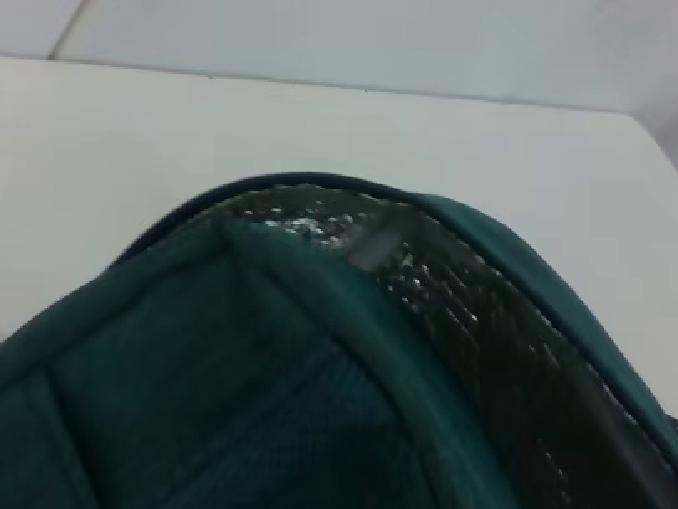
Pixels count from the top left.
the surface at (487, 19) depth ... 62.7 cm
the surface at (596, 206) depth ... 75.4 cm
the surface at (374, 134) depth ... 61.0 cm
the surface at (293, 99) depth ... 57.4 cm
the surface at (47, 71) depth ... 45.5 cm
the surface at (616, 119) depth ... 87.6 cm
